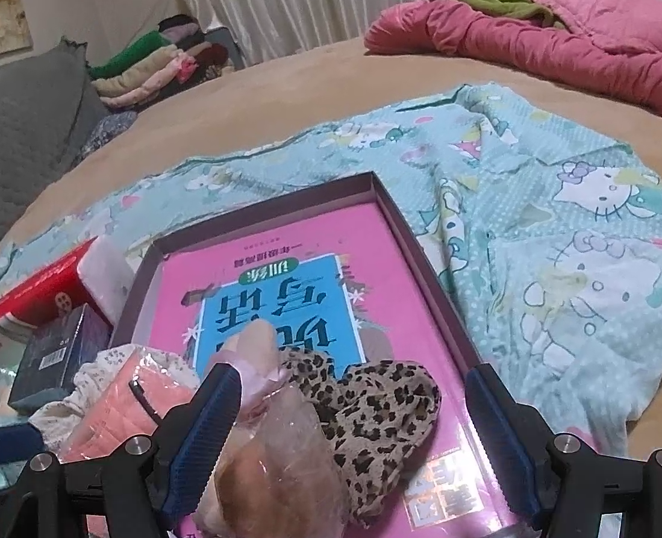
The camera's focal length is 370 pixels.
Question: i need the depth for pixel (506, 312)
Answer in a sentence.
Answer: The estimated depth of pixel (506, 312) from the camera is 19.5 cm.

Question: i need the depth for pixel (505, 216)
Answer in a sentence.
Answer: The estimated depth of pixel (505, 216) from the camera is 27.2 cm.

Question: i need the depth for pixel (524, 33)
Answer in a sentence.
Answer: The estimated depth of pixel (524, 33) from the camera is 56.0 cm.

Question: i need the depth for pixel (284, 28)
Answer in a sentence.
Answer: The estimated depth of pixel (284, 28) from the camera is 230.7 cm.

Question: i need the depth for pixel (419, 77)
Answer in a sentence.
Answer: The estimated depth of pixel (419, 77) from the camera is 67.3 cm.

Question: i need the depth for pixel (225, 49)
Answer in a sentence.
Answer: The estimated depth of pixel (225, 49) from the camera is 215.5 cm.

